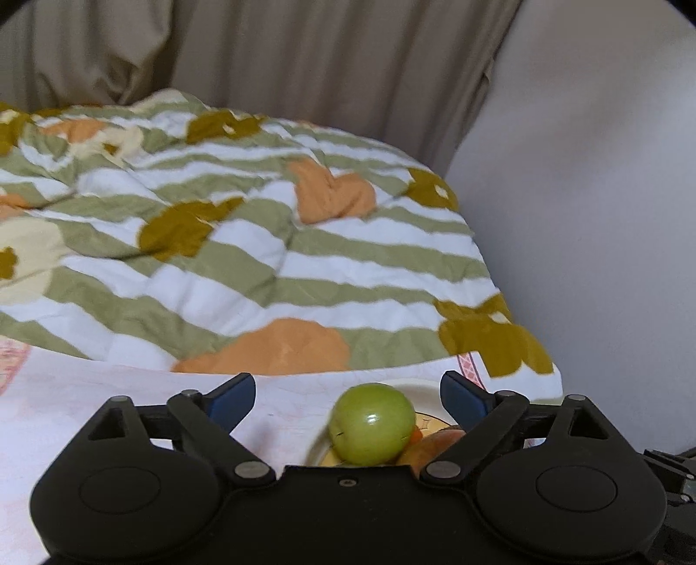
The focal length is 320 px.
Query: Which is closer: the spot at pixel 202,230, the spot at pixel 133,323?
Result: the spot at pixel 133,323
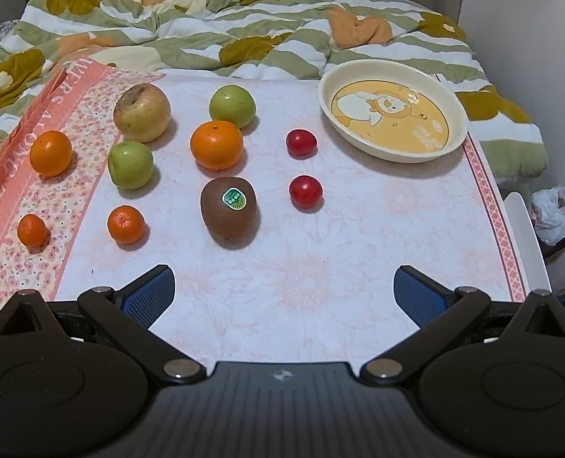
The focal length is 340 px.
Query: Which is closer: the spot at pixel 25,157, the spot at pixel 401,262?
Result: the spot at pixel 401,262
